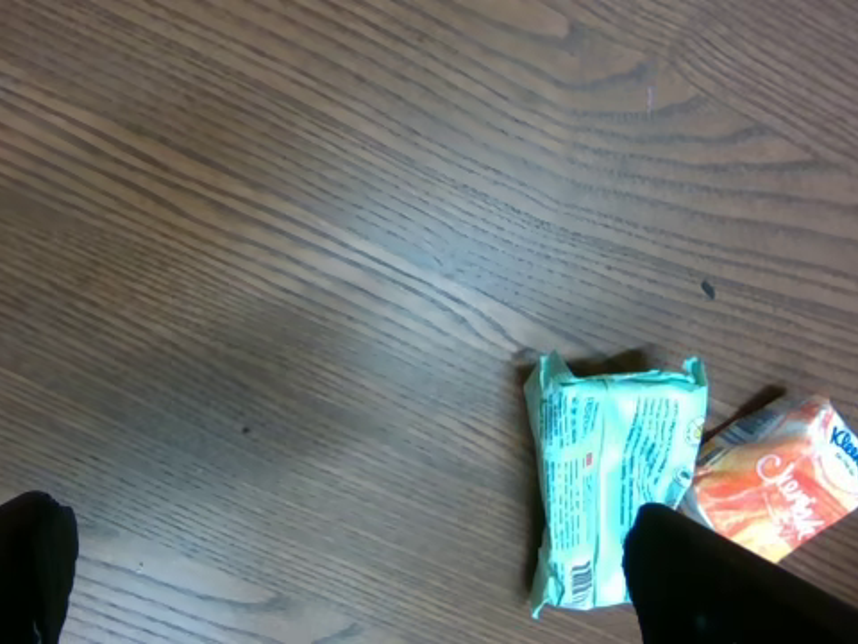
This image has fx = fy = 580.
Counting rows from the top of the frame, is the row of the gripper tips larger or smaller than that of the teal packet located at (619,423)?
larger
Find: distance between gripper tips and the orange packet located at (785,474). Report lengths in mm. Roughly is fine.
~247 millimetres
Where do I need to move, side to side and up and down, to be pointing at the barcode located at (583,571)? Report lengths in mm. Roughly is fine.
104 millimetres right, then 135 millimetres down
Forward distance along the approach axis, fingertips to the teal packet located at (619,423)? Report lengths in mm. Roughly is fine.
~126 millimetres
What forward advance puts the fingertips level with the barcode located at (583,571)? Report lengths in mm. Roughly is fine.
~108 millimetres
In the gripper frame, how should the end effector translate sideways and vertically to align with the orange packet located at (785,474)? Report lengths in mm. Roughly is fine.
191 millimetres right, then 96 millimetres down
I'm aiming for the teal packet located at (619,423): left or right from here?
right
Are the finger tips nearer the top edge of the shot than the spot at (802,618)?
yes
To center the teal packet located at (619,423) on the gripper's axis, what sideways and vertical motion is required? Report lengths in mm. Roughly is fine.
114 millimetres right, then 69 millimetres down
